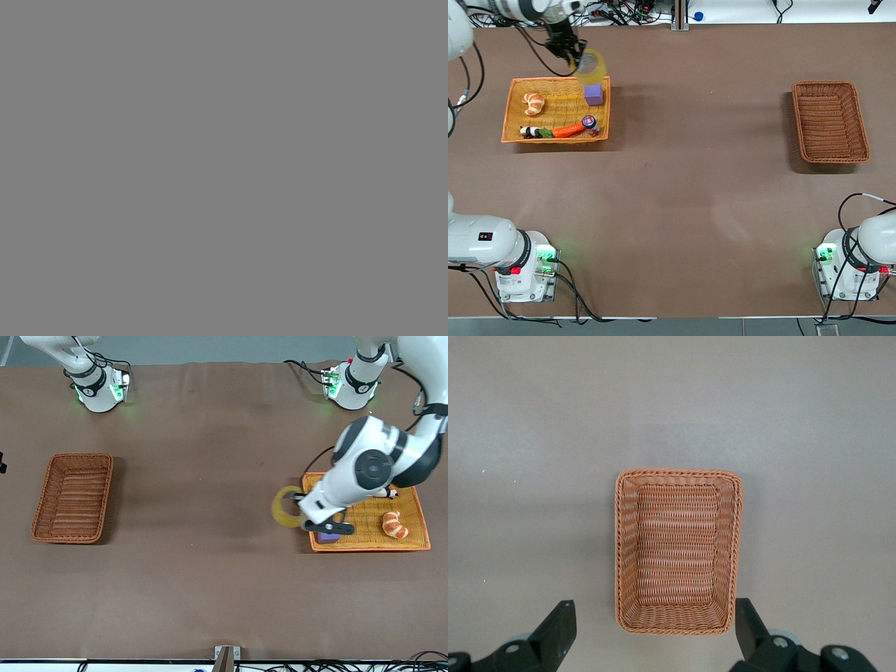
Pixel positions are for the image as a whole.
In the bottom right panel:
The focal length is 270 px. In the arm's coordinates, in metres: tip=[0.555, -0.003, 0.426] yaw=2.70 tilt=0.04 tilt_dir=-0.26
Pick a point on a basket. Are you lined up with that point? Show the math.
Basket: at (675, 553)
Where the gripper would land: (673, 509)
Offset right in the picture ≈ 0.003 m
Offset up in the picture ≈ -0.098 m
Picture right, in the arm's axes = (cos(yaw), sin(yaw)) = (cos(2.70), sin(2.70)) = (-0.904, 0.427)
Picture up, in the arm's axes = (-sin(yaw), cos(yaw)) = (-0.427, -0.904)
Move = offset right × picture right + offset up × picture up = 0.003 × (-0.904, 0.427) + (-0.098) × (-0.427, -0.904) = (0.039, 0.090) m
New position = tip + move = (0.555, -0.003) + (0.039, 0.090) = (0.594, 0.087) m
Distance to move = √(0.039² + 0.090²) = 0.098 m
Lined up (within 0.02 m)? 0.098 ≥ 0.02, so no
